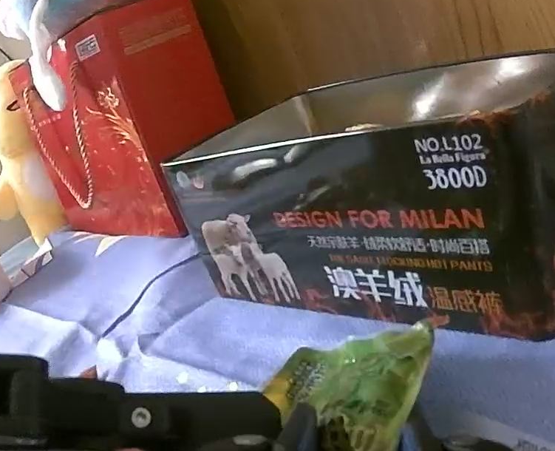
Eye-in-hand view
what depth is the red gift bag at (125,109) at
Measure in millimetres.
414

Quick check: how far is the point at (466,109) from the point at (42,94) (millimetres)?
334

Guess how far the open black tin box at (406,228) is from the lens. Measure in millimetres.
195

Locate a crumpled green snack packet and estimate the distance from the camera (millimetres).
(361,383), 138 mm

